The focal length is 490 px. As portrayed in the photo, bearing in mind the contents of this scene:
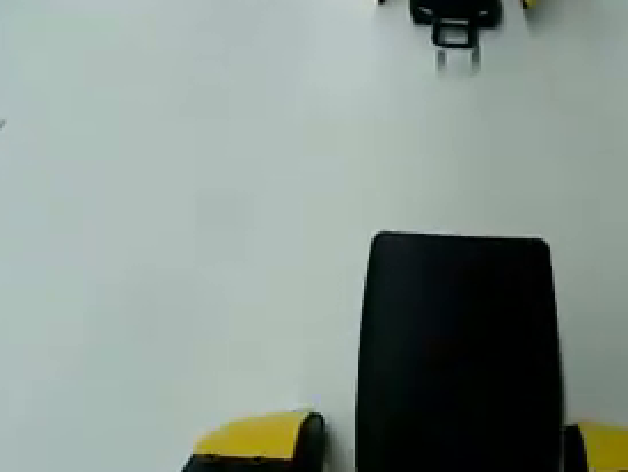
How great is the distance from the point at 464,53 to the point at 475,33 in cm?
2.0

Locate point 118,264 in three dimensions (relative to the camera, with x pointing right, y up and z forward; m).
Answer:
(-0.077, -0.012, 0.178)

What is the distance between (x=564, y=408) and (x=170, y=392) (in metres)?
0.12

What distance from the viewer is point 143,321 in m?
0.16

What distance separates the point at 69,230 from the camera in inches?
7.64

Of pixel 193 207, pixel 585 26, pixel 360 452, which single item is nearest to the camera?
pixel 360 452

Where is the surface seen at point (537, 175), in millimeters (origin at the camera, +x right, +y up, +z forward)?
(86, 23, 172)

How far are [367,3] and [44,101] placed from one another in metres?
0.21

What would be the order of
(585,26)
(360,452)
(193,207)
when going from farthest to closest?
(585,26) → (193,207) → (360,452)

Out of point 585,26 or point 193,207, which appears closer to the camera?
point 193,207

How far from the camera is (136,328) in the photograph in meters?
0.16

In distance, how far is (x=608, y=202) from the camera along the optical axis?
159 mm

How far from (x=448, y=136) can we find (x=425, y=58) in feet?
0.20

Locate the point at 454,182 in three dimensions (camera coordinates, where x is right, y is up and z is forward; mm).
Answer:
(53, 20, 177)

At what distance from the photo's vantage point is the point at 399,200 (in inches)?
6.92

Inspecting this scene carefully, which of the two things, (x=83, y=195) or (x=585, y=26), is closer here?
(x=83, y=195)

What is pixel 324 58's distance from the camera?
0.24m

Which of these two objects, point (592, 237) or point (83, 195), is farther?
point (83, 195)

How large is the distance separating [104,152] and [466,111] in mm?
172

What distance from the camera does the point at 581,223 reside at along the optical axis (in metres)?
0.16

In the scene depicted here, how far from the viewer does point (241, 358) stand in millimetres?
149

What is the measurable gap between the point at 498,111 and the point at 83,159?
0.20 meters

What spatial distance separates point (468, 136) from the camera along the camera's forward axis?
0.19m
